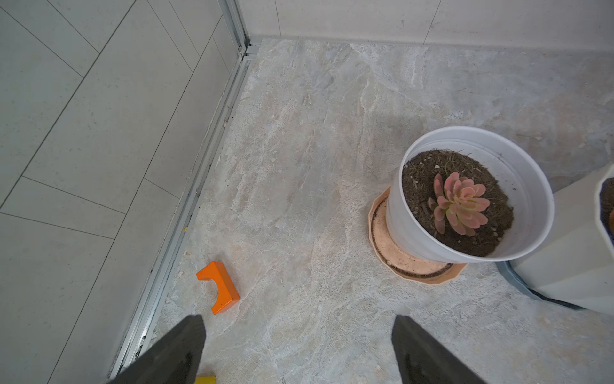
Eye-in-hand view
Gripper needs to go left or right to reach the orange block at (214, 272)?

left

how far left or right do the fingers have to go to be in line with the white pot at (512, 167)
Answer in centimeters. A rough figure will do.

22 cm to the right

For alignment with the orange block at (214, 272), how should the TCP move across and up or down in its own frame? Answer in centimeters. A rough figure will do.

11 cm to the left, then 13 cm down

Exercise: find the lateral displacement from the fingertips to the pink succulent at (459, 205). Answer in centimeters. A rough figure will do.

17 cm to the right

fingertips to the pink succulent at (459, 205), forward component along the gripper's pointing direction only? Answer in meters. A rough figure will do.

0.13 m

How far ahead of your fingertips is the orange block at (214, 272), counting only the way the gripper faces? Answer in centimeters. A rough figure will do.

16 cm

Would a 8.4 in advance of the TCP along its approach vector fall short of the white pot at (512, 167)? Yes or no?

no

